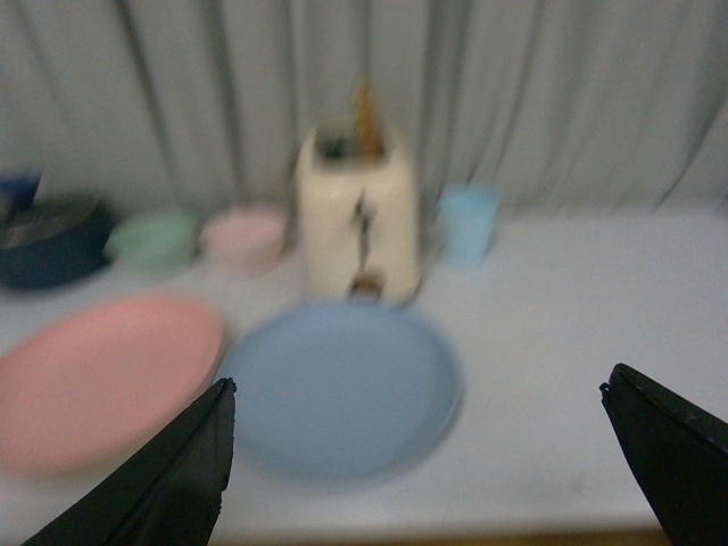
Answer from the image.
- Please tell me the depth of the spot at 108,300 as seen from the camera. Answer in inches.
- The depth is 22.9 inches.
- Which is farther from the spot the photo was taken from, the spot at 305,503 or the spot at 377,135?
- Looks like the spot at 377,135.
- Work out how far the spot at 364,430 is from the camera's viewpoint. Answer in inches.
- It's 15.5 inches away.
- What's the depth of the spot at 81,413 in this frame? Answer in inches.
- The spot at 81,413 sits about 16.6 inches away.
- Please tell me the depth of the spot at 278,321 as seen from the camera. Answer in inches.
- 19.6 inches or so.
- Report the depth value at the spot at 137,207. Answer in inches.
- 27.0 inches or so.
